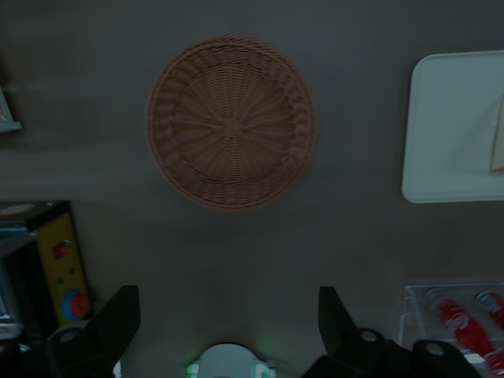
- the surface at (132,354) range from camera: 74 cm.
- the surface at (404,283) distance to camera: 65 cm.
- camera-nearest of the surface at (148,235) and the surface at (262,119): The surface at (262,119).
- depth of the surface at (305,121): 52 cm.
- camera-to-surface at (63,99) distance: 57 cm.
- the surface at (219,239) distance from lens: 64 cm.
